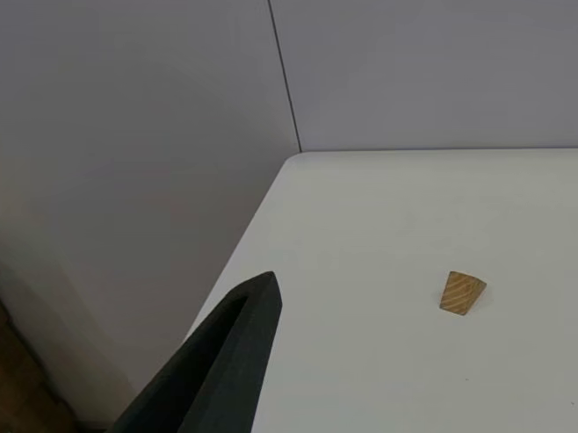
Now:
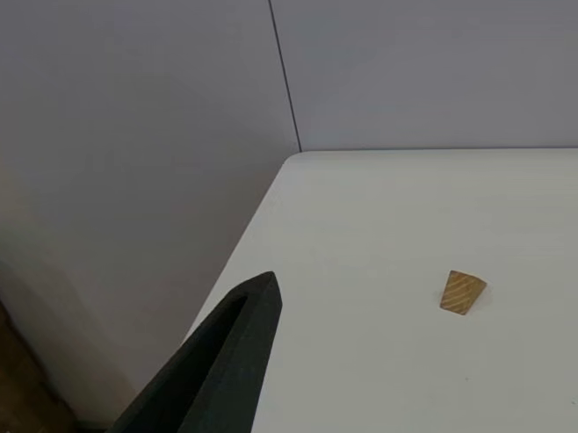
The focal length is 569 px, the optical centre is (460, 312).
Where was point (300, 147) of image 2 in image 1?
[301, 147]
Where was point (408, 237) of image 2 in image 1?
[407, 238]
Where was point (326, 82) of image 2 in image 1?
[325, 82]
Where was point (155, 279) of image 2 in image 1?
[156, 280]
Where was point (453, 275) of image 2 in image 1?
[453, 275]
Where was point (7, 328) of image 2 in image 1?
[8, 329]
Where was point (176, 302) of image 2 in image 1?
[176, 303]
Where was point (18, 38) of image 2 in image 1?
[17, 39]
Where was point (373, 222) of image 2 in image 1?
[373, 223]
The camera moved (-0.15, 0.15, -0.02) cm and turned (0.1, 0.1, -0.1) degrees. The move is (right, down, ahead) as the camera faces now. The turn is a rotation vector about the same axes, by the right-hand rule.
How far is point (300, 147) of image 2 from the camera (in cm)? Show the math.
Same point in image 1: (301, 147)
Lens distortion: small
Without the rotation = (301, 147) rotated by (-0.1, -0.1, 0.1) degrees = (300, 148)
Shift in y = 148 - 147 = 1 px, too small to triangulate
Depth ~ 73.9 cm
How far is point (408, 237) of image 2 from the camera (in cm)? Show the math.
Same point in image 1: (407, 238)
Lens distortion: small
Without the rotation = (407, 238) rotated by (-0.1, -0.1, 0.1) degrees = (406, 239)
Shift in x = 406 - 408 = -2 px, too small to triangulate
Depth ~ 58.1 cm
